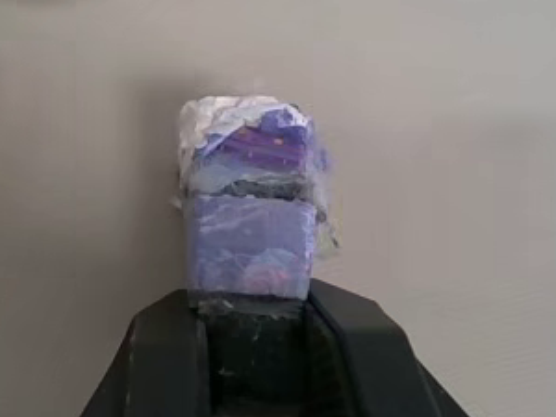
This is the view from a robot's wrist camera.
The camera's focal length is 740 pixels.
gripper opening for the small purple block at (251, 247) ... 1.5 centimeters
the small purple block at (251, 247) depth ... 8.9 centimeters
